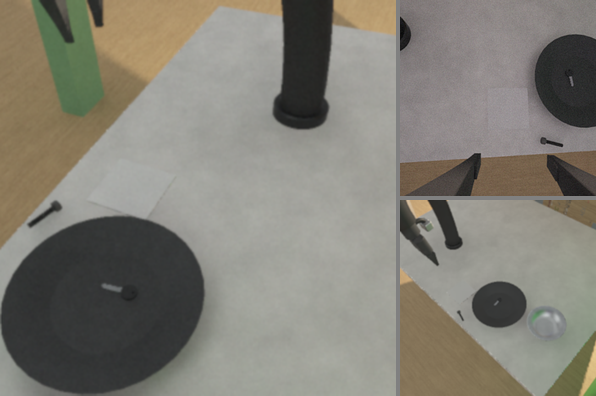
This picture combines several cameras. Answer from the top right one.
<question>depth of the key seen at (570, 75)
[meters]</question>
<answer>0.33</answer>
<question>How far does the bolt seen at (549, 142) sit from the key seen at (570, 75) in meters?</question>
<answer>0.16</answer>
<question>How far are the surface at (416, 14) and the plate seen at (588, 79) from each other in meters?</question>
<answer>0.44</answer>
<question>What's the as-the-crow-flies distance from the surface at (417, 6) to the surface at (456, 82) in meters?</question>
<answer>0.21</answer>
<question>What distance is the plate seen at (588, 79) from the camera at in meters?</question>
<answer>0.34</answer>
